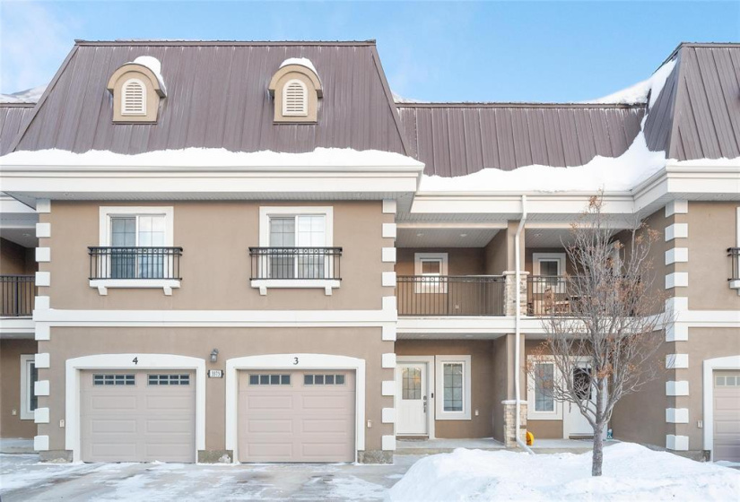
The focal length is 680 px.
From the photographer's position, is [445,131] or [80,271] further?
[445,131]

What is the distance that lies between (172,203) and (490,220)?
7.11 meters

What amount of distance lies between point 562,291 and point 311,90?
812cm

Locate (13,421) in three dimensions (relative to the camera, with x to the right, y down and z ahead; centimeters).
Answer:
(-883, 424, 1677)

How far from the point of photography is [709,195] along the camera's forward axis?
13.6 m

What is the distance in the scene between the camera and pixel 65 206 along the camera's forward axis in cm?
1412

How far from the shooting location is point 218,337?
45.6 feet

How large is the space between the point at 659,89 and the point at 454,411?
9399mm

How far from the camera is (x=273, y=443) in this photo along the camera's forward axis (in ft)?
45.5

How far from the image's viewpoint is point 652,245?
14812mm

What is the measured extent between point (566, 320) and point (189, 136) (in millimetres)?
8600

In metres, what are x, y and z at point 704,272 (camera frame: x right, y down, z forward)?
(6.84, 0.43, 13.83)

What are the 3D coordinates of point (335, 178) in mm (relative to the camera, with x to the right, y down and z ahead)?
(-706, -1458, 13656)

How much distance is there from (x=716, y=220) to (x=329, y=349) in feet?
27.5

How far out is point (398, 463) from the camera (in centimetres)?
1382

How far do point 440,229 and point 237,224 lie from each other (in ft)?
15.9

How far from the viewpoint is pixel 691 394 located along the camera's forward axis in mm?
13641

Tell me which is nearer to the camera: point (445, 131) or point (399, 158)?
point (399, 158)

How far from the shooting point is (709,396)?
1363cm

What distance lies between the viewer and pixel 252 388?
1401cm
